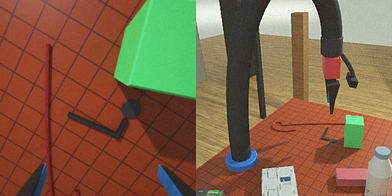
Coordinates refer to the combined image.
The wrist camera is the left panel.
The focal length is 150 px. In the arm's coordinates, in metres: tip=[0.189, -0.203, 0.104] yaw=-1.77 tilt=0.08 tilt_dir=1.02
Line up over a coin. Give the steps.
Coin: pixel (131, 109)
Spot straight below the gripper: (99, 115)
Error right in the picture ≈ 0.038 m
Error up in the picture ≈ 0.010 m
Picture right, in the arm's axes = (cos(yaw), sin(yaw)) = (cos(-1.77), sin(-1.77)) = (-0.198, -0.980)
Picture up, in the arm's axes = (-sin(yaw), cos(yaw)) = (0.980, -0.198)
Move = error right × picture right + error up × picture up = 0.038 × (-0.198, -0.980) + 0.010 × (0.980, -0.198) = (0.002, -0.039) m
Target = tip + move = (0.189, -0.203) + (0.002, -0.039) = (0.191, -0.242) m
Distance to move = √(0.002² + (-0.039)²) = 0.039 m
Lined up already (within 0.02 m)? 0.039 ≥ 0.02, so no
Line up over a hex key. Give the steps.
Hex key: pixel (99, 127)
Spot straight below the gripper: (99, 115)
Error right in the picture ≈ 0.001 m
Error up in the picture ≈ -0.013 m
Picture right, in the arm's axes = (cos(yaw), sin(yaw)) = (cos(-1.77), sin(-1.77)) = (-0.198, -0.980)
Picture up, in the arm's axes = (-sin(yaw), cos(yaw)) = (0.980, -0.198)
Move = error right × picture right + error up × picture up = 0.001 × (-0.198, -0.980) + (-0.013) × (0.980, -0.198) = (-0.013, 0.002) m
Target = tip + move = (0.189, -0.203) + (-0.013, 0.002) = (0.176, -0.201) m
Distance to move = √((-0.013)² + 0.002²) = 0.013 m
Lined up already (within 0.02 m)? 0.013 < 0.02, so yes
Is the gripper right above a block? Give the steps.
Block: pixel (183, 48)
Spot straight below the gripper: (99, 115)
Error right in the picture ≈ 0.046 m
Error up in the picture ≈ 0.070 m
Picture right, in the arm's axes = (cos(yaw), sin(yaw)) = (cos(-1.77), sin(-1.77)) = (-0.198, -0.980)
Picture up, in the arm's axes = (-sin(yaw), cos(yaw)) = (0.980, -0.198)
Move = error right × picture right + error up × picture up = 0.046 × (-0.198, -0.980) + 0.070 × (0.980, -0.198) = (0.059, -0.059) m
Target = tip + move = (0.189, -0.203) + (0.059, -0.059) = (0.248, -0.262) m
Distance to move = √(0.059² + (-0.059)²) = 0.083 m
Lined up (within 0.02 m)? 0.083 ≥ 0.02, so no
